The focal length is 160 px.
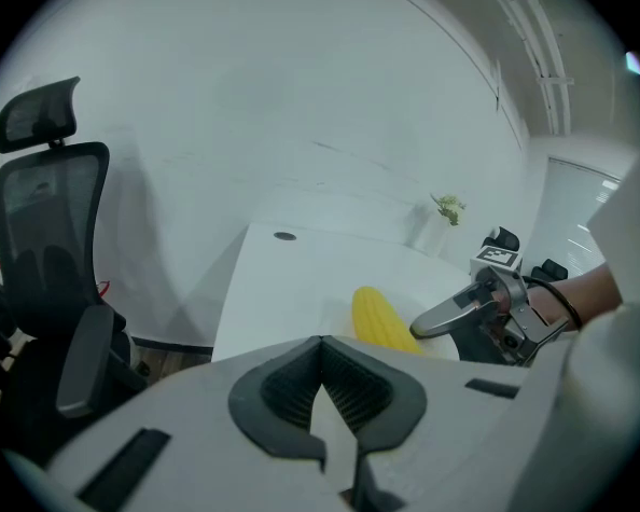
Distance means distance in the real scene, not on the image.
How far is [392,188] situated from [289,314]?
2.290 feet

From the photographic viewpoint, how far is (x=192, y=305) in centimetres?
61.0

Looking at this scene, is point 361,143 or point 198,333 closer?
point 361,143

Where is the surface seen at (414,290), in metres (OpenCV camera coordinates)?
(0.224, 0.081, 0.351)

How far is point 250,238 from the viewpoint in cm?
41.0

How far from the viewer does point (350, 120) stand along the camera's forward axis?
0.50 m

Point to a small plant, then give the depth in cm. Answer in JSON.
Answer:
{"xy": [447, 210], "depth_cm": 64.3}

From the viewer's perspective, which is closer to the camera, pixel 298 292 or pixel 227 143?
pixel 298 292

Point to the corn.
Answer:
[386,320]

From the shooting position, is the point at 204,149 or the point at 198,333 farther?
the point at 198,333

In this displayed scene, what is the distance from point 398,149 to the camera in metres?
0.59

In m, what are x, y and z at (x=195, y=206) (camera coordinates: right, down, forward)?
(-0.429, -0.173, 0.468)

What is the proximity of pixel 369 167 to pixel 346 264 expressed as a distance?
17.47 inches

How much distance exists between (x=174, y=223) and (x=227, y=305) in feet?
1.72

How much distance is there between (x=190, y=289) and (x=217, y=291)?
122 mm

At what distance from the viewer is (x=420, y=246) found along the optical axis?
847 millimetres

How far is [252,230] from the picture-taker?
1.560 feet

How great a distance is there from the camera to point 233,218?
528 millimetres

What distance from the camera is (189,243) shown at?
50.8 centimetres
